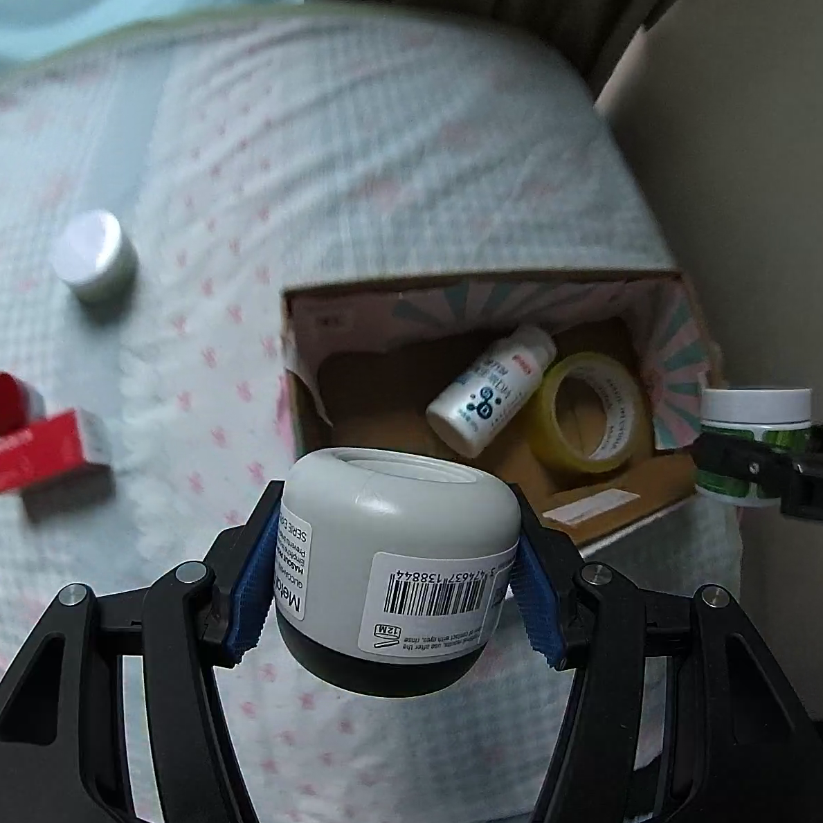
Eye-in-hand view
1. How much jaw opening does the white-lidded jar near x=500, y=380 require? In m, please. Round it.
0.05
